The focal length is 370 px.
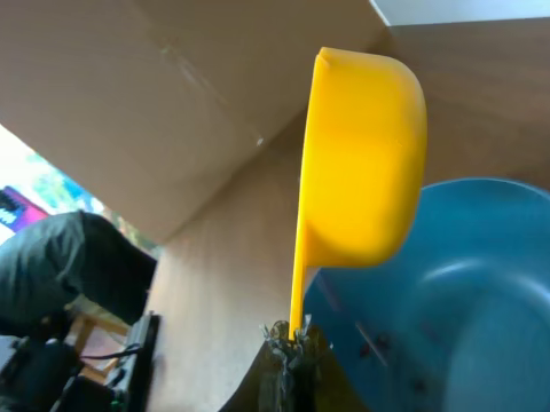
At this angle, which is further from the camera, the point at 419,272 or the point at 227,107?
the point at 227,107

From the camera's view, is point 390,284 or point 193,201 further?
point 193,201

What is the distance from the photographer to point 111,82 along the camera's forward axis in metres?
0.862

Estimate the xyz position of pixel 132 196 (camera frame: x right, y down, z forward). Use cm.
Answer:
(-36.1, -2.5, 97.5)

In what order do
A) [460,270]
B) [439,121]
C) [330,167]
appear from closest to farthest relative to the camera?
[330,167], [460,270], [439,121]

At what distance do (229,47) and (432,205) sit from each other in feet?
2.474

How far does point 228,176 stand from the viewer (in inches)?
38.84

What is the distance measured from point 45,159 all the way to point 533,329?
1.013 m

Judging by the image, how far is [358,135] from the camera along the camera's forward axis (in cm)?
9.6

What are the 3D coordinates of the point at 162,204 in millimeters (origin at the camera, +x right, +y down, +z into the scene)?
(-292, -5, 994)

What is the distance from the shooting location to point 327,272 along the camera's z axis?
0.258 metres

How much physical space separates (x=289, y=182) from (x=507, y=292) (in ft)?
1.621

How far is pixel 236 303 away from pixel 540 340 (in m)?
0.397

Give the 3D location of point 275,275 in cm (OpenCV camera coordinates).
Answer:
(0.2, 9.3, 50.1)

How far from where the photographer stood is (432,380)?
213mm

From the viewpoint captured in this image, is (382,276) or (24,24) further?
(24,24)

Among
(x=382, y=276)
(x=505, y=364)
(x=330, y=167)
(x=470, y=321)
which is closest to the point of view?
(x=330, y=167)

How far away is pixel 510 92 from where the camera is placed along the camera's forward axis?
0.395 meters

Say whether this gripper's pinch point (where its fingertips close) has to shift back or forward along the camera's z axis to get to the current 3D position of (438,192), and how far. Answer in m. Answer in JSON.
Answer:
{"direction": "forward", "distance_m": 0.131}

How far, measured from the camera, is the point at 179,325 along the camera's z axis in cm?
61.5

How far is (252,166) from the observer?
35.90 inches

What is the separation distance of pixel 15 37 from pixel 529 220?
991 millimetres

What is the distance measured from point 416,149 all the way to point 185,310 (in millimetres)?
601

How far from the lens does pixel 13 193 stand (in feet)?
8.070

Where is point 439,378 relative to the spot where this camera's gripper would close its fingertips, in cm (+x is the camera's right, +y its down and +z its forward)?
(9.0, 6.7, 11.6)

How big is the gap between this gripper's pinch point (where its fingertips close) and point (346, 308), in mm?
173

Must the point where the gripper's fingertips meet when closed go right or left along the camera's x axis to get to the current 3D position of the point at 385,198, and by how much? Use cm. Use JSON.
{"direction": "right", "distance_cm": 2.2}
